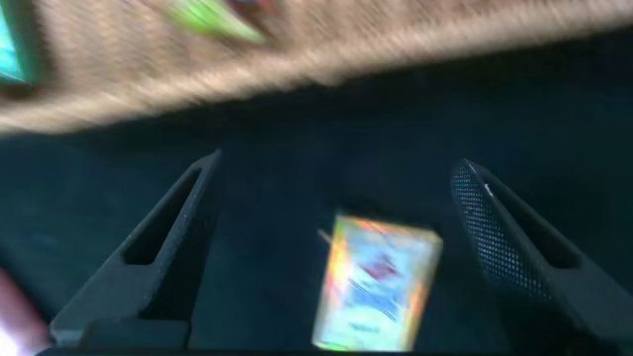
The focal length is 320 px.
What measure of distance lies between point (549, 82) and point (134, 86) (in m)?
0.243

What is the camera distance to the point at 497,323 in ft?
0.702

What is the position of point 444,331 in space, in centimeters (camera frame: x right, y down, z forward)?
(9.0, 10.3, 22.0)

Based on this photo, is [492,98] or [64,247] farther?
[64,247]

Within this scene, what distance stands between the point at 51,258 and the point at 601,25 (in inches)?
15.05

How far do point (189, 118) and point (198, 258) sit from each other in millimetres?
129

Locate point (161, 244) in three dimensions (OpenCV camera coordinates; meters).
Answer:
(-0.044, 0.018, 0.092)

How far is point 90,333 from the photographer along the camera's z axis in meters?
0.064

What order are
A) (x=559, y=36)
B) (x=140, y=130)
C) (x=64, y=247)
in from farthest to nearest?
(x=64, y=247) → (x=140, y=130) → (x=559, y=36)

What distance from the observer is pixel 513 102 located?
182 millimetres

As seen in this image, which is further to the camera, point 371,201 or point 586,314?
point 371,201

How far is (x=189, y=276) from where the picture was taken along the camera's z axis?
9.3 centimetres

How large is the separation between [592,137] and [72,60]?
0.313 metres

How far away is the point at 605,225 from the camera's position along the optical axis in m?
0.191

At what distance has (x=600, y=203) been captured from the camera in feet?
0.619

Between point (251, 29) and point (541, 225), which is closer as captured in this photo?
point (541, 225)

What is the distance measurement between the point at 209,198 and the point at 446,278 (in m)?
0.170

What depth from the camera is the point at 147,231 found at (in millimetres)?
92

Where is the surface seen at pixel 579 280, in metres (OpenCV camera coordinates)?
(0.062, 0.023, 0.075)

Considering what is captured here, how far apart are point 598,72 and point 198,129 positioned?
0.233m

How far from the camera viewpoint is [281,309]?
0.229m

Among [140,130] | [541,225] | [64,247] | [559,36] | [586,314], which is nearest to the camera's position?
[586,314]

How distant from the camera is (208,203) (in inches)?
4.28
